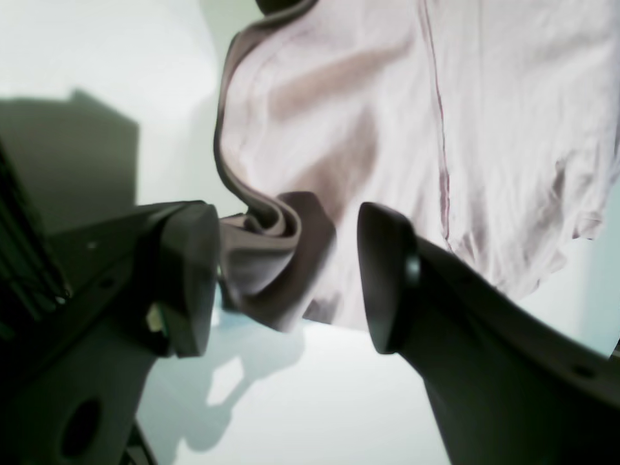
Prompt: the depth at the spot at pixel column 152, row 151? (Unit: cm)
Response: I'd estimate 11.9 cm.

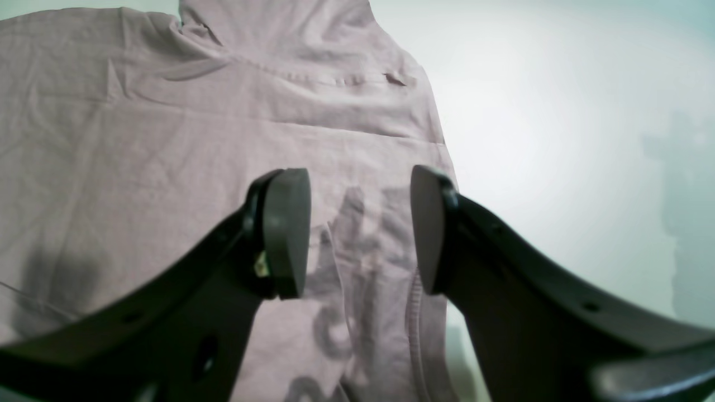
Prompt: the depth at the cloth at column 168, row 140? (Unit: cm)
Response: I'd estimate 26.4 cm.

